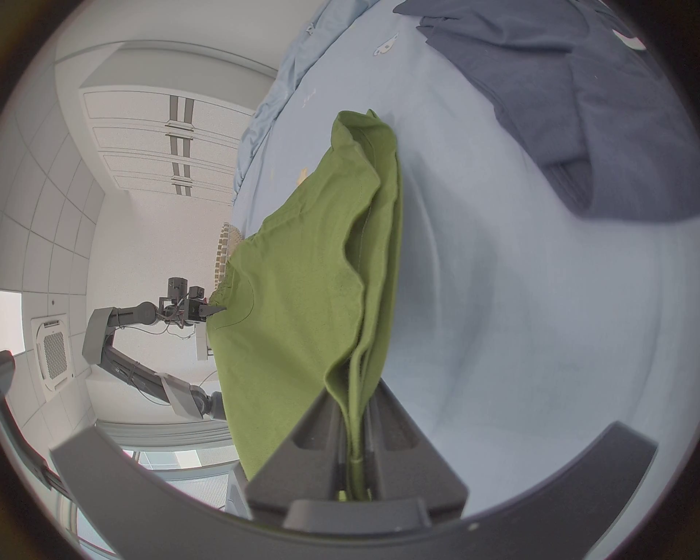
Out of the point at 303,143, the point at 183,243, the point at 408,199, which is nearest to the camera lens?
the point at 408,199

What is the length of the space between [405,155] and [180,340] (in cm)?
373.0

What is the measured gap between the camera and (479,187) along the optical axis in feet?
0.282

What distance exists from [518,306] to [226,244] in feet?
2.098

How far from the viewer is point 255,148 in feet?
2.337

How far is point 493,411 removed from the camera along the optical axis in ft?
0.233

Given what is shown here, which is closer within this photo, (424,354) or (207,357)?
(424,354)

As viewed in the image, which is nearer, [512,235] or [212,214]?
[512,235]

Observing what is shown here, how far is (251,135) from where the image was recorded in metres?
0.684

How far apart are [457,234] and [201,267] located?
3.185 metres

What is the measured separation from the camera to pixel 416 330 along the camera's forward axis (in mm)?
113

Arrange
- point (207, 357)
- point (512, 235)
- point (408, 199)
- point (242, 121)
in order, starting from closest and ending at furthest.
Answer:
point (512, 235)
point (408, 199)
point (242, 121)
point (207, 357)

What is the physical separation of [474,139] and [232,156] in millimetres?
1942

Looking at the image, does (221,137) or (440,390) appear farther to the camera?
(221,137)

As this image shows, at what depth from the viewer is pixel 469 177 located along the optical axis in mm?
90

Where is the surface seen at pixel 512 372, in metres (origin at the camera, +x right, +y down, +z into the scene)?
(0.079, 0.044, 0.068)

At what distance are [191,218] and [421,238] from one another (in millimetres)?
2911

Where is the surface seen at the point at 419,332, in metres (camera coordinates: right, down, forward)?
(0.044, 0.032, 0.111)

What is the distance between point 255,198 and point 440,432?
653mm

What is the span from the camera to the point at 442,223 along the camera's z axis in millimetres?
104

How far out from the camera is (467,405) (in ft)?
0.271

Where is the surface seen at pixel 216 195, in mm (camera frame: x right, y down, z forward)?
(-1620, -1037, 1881)

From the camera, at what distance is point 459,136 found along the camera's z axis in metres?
0.092
